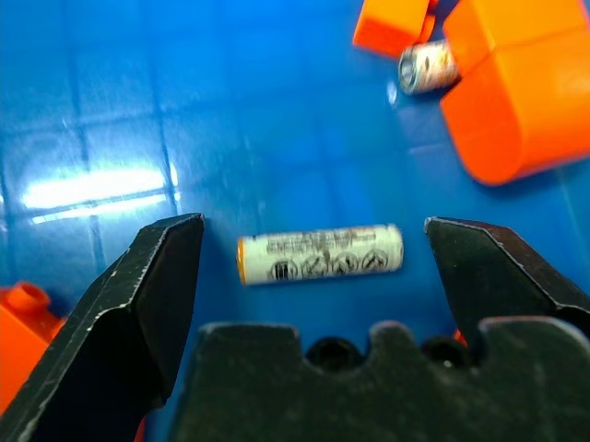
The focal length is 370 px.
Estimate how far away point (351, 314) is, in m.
0.105
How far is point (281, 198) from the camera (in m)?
0.111
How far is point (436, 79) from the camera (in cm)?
10.7
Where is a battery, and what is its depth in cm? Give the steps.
Pixel: (320, 255)
Endpoints: (237, 262), (402, 246)
Span in pixels = √((402 − 237)² + (262 − 246)²) = 166 px
Actual span ≈ 4.4 cm
Distance = focal length × actual span ÷ span in pixels = 370 × 4.4 ÷ 166 = 9.8 cm
